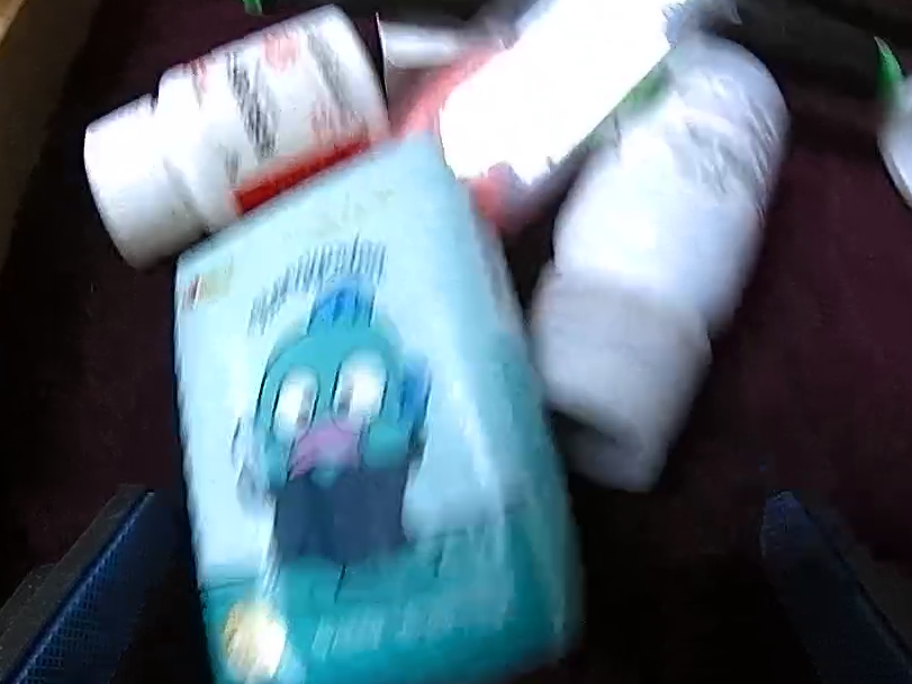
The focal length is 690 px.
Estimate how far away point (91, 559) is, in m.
0.082
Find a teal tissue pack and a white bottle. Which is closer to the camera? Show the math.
Teal tissue pack: at (381, 528), depth ≈ 8.1 cm
White bottle: at (657, 233), depth ≈ 10.3 cm
Compare the depths: 8.1 < 10.3
Closer to the camera: teal tissue pack
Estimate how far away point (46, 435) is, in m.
0.114
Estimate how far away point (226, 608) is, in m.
0.085
